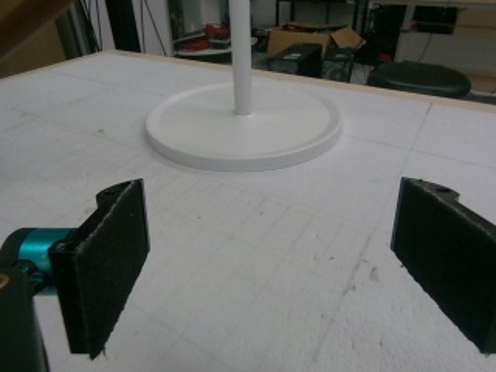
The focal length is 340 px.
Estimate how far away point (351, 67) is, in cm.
176.3
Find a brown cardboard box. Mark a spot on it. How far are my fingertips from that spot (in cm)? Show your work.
Where the fingertips would meet: at (262, 205), depth ~ 11.2 cm
Brown cardboard box: at (343, 37), depth ~ 250.4 cm
Forward = object depth - fingertip depth = 250.4 - 11.2 = 239.2 cm
Right of the fingertips ~ 79.5 cm
Down from the fingertips ~ -110.8 cm
Straight-line distance = sqrt(forward**2 + right**2 + down**2) = sqrt(239.2**2 + 79.5**2 + (-110.8)**2) = 275.3 cm
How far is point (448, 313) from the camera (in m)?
0.079
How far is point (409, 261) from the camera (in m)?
0.094
